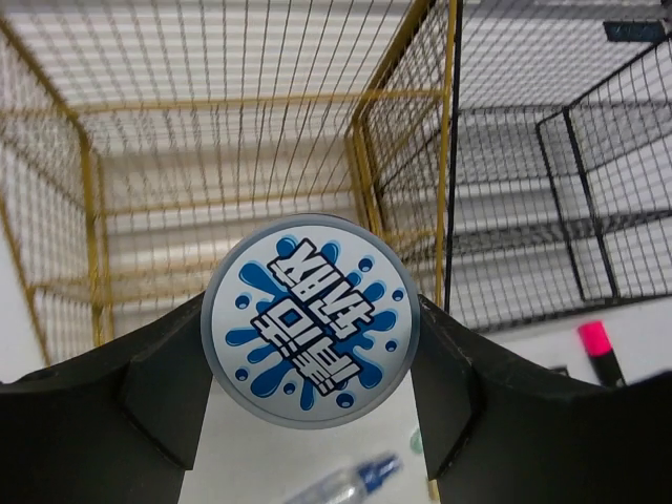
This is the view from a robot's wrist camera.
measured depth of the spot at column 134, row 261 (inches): 15.1
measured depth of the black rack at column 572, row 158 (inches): 20.3
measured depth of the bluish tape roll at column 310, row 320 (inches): 4.7
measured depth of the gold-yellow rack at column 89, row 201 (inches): 15.1
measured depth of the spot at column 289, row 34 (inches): 18.7
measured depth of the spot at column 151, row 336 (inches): 3.9
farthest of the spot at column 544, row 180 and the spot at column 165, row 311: spot at column 544, row 180
